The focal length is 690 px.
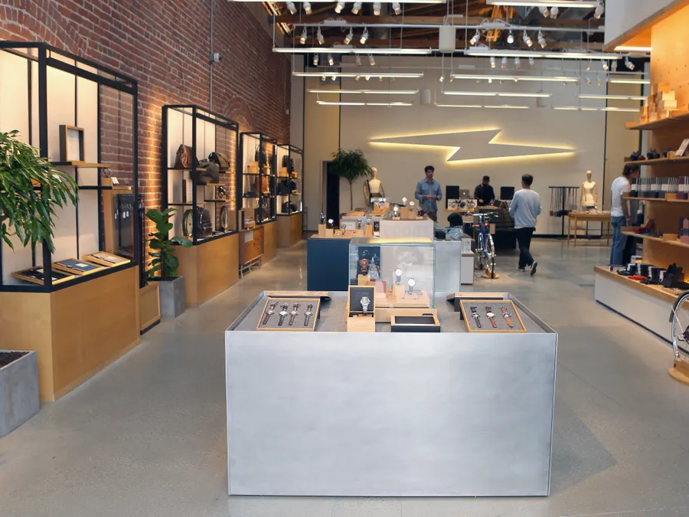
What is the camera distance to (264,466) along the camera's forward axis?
10.9 ft

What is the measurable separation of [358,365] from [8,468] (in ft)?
6.50

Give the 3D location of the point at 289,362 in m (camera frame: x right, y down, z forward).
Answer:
(-0.25, 0.49, 3.25)

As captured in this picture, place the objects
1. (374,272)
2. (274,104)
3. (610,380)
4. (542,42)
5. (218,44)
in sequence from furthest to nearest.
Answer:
1. (274,104)
2. (542,42)
3. (218,44)
4. (610,380)
5. (374,272)

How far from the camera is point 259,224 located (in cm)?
1245

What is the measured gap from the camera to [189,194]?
8640mm

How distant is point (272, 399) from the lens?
326cm

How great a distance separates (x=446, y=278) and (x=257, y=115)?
24.9 ft

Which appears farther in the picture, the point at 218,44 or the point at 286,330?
the point at 218,44

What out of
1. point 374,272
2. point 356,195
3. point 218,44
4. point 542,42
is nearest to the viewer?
point 374,272

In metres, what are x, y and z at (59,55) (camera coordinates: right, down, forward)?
(-2.11, -1.50, 5.23)

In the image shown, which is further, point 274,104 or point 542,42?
point 274,104

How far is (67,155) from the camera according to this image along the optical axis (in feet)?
17.7

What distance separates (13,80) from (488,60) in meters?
15.7

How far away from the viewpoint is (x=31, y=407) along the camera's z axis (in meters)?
4.51

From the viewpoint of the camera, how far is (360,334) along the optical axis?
3.22 m

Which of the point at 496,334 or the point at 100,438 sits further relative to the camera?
the point at 100,438

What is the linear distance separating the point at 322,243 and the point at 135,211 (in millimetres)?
2054

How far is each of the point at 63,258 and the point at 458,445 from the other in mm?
3655

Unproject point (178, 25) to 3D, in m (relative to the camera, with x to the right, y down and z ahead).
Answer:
(-2.08, -2.93, 8.84)

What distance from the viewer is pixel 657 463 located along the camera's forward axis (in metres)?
3.75

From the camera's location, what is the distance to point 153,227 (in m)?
7.98

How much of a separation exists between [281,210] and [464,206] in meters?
4.16
